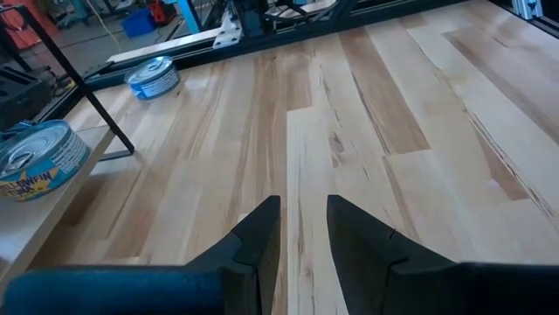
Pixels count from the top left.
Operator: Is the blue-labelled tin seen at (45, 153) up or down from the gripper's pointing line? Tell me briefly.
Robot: Move down.
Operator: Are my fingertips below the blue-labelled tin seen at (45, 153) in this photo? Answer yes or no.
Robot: Yes.
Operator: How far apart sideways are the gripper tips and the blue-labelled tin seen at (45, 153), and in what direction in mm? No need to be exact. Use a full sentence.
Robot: I need to move sideways to line up with the blue-labelled tin seen at (45, 153), and the move is 227 mm to the left.
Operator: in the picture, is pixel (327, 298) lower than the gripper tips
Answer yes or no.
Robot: Yes.
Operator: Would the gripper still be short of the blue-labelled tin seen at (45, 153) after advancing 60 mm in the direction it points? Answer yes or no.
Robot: yes
